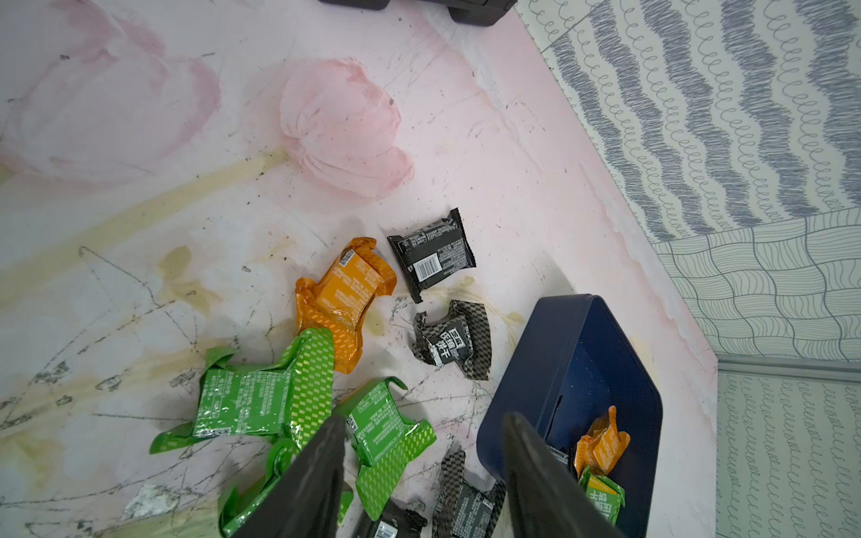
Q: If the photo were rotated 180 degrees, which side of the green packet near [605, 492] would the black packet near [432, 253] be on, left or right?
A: right
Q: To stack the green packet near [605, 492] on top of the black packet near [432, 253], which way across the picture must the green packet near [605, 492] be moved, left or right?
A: left
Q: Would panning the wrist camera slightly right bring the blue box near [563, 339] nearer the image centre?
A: yes
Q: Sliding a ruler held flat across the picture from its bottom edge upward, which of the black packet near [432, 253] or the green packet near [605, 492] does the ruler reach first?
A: the green packet
